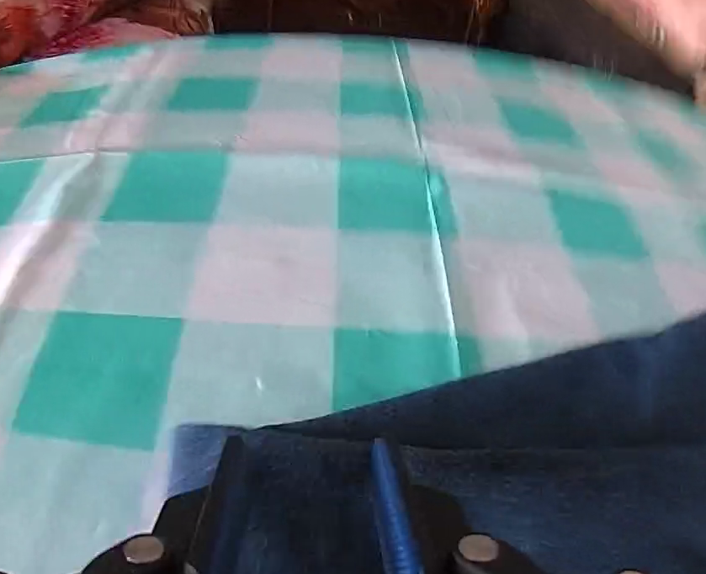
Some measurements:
**Check which of the jeans at x=610, y=512 and the checked cloth at x=147, y=242 is farther from the camera.**
The checked cloth.

**quick check: point x=559, y=122 or point x=411, y=455 closer to cam?**
Point x=411, y=455.

**How far do you reckon the jeans at x=610, y=512 is from the checked cloth at x=147, y=242?**
~21.0 centimetres.

**in the picture how much farther away point x=497, y=409 is than point x=588, y=554**
~3.9 centimetres.

**Ranking point x=333, y=197 and point x=639, y=108 by distance from the camera, which comes out farther?**
Point x=639, y=108.

**Point x=536, y=217 — depth?**
~26.0 centimetres.

**Quick check: how far is point x=333, y=197 from point x=559, y=122?**
~20.4 centimetres.

